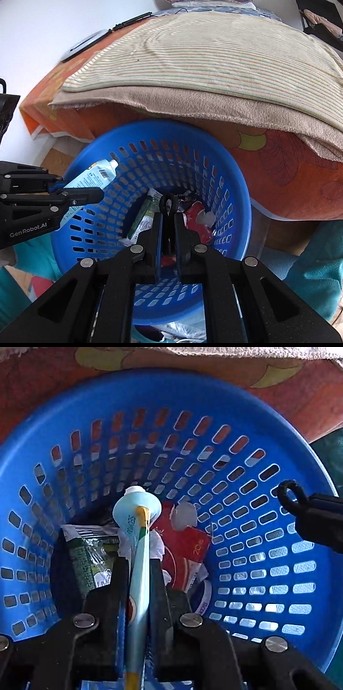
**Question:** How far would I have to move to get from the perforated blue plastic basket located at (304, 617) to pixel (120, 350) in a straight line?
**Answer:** 225 millimeters.

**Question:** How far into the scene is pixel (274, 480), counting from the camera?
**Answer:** 223 millimeters.

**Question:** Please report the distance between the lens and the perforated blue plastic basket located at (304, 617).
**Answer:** 193 millimeters.

